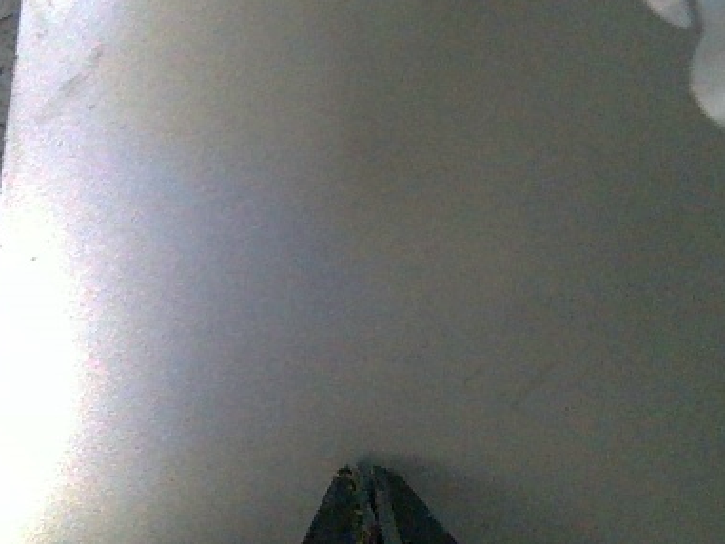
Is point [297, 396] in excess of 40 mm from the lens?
Yep.
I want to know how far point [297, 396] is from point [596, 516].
45 mm.
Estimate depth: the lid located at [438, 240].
106 mm.
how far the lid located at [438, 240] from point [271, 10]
39 mm.
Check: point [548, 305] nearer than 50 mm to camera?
Nope.
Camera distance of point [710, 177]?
114 mm.
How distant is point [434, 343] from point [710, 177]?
46 mm.
